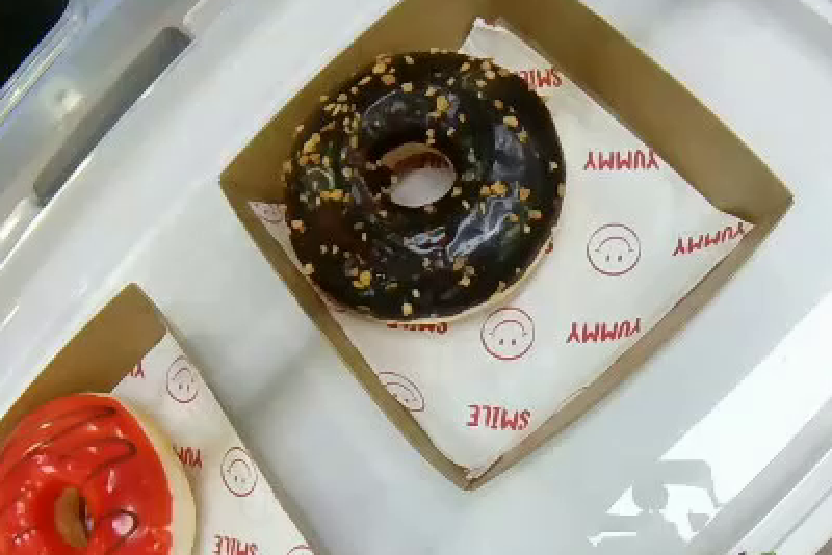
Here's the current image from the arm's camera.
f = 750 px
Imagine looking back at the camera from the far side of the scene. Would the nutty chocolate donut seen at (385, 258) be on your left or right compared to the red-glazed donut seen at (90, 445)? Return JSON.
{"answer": "left"}
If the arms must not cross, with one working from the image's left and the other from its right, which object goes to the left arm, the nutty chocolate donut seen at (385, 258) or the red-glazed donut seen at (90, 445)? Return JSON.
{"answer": "the red-glazed donut"}
